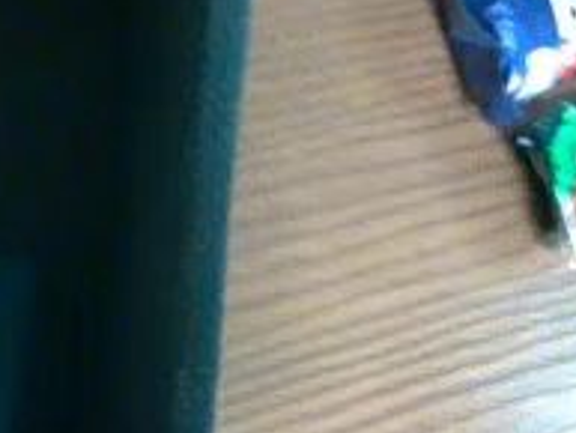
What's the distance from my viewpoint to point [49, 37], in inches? Around 7 inches.
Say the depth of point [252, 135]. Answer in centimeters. Around 20 centimeters.
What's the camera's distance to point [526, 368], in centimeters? Around 24 centimeters.
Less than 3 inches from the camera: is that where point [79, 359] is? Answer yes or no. No.
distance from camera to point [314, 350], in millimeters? Around 205 millimeters.
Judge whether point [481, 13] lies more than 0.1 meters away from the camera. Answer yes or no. Yes.
